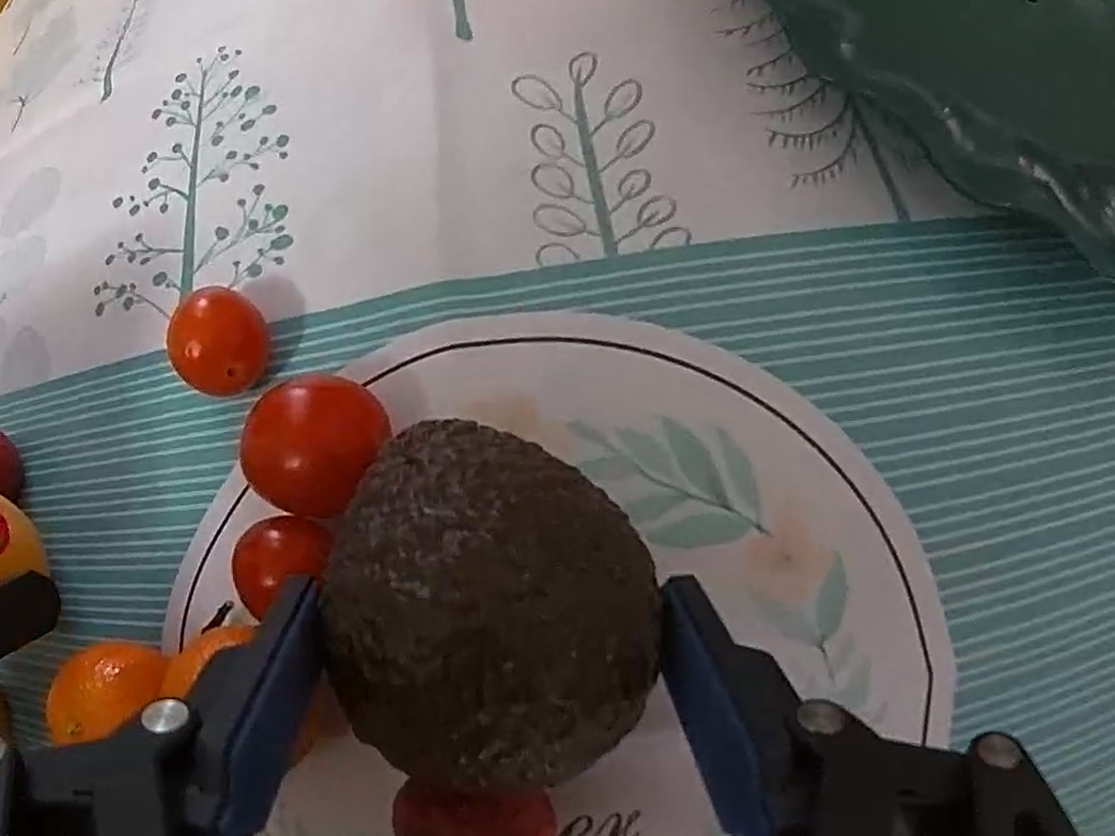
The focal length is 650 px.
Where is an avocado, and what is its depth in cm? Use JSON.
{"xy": [491, 604], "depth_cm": 9.1}
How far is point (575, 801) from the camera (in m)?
0.129
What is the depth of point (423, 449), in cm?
10.8
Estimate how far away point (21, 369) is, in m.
0.202
